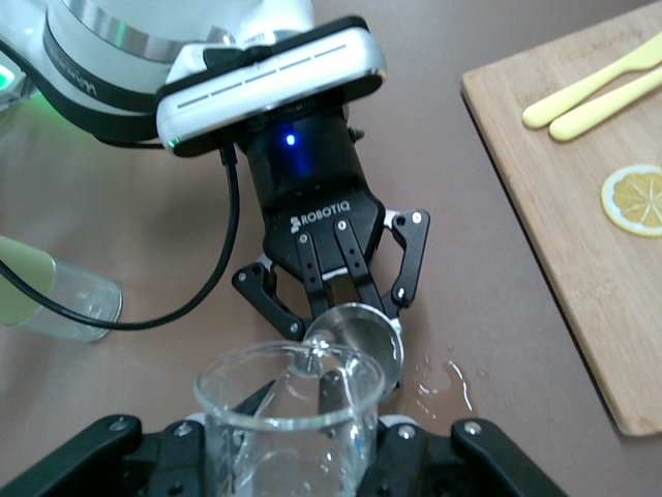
- Depth to pixel (241,313), please.
- Pixel (241,313) appears at a camera distance of 38.4 cm.
- Locate any cup and estimate the distance from the camera (centimeters).
- (357,335), 20.7 cm
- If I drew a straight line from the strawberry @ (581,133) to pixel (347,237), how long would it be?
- I can't see the strawberry here.
- does pixel (251,440) sit closer to the lens than pixel (602,474) does
True or false?
- true
